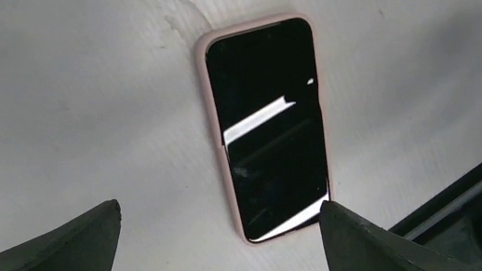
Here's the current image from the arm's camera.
**Looking at the image, is the phone at pixel (257, 66) situated on the gripper's left or right?**
right

**If the gripper moves 200 millimeters in the direction it points, is it still short of the phone at pixel (257, 66), or not?**
no

